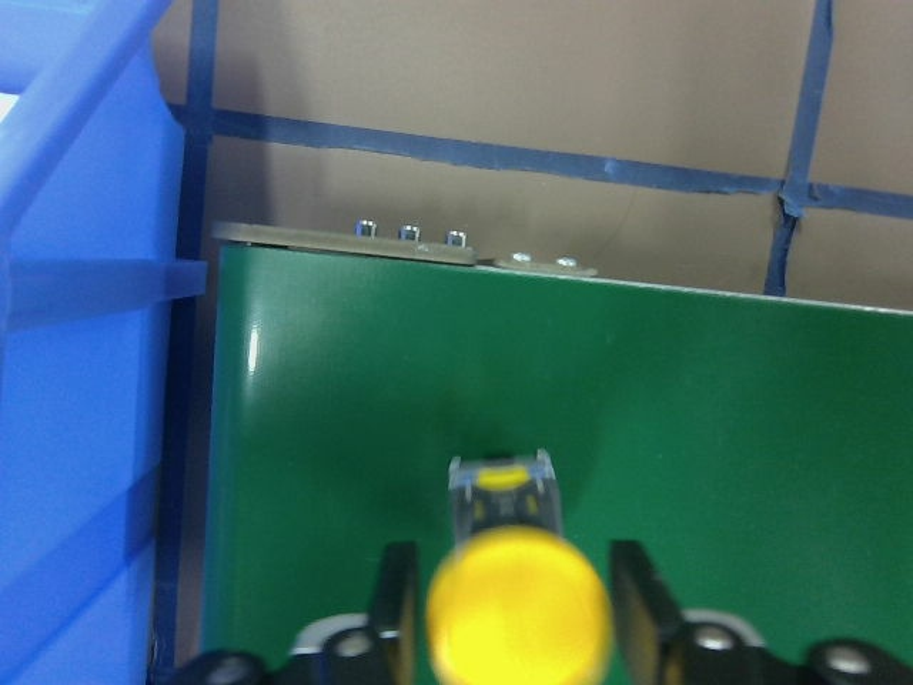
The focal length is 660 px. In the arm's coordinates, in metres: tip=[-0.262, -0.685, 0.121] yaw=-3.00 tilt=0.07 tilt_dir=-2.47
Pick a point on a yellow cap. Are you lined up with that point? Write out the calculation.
Yellow cap: pixel (521, 607)
Where the gripper would land: (511, 582)
Offset right in the picture ≈ 0.000 m
Offset up in the picture ≈ 0.000 m
Picture right, in the arm's axes = (cos(yaw), sin(yaw)) = (cos(-3.00), sin(-3.00)) = (-0.990, -0.141)
Picture up, in the arm's axes = (-sin(yaw), cos(yaw)) = (0.141, -0.990)
Move = offset right × picture right + offset up × picture up = 0.000 × (-0.990, -0.141) + 0.000 × (0.141, -0.990) = (0.000, 0.000) m
Target = tip + move = (-0.262, -0.685) + (0.000, 0.000) = (-0.262, -0.685) m
Distance to move = √(0.000² + 0.000²) = 0.000 m
Lined up (within 0.02 m)? 0.000 < 0.02, so yes
